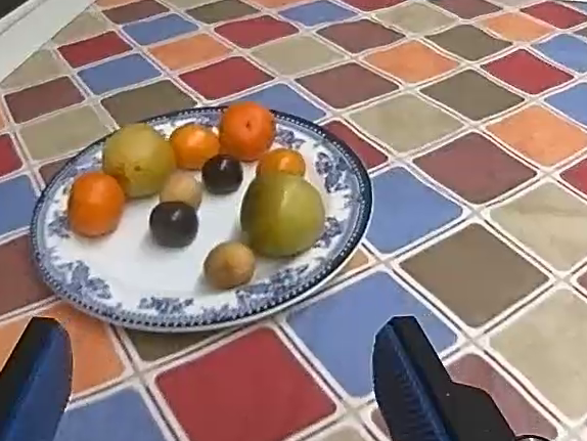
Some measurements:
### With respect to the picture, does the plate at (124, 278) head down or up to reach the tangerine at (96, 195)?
up

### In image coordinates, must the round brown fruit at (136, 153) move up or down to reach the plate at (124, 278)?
down

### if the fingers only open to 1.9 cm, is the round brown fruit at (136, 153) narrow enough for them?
no

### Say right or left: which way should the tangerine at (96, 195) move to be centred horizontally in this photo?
right

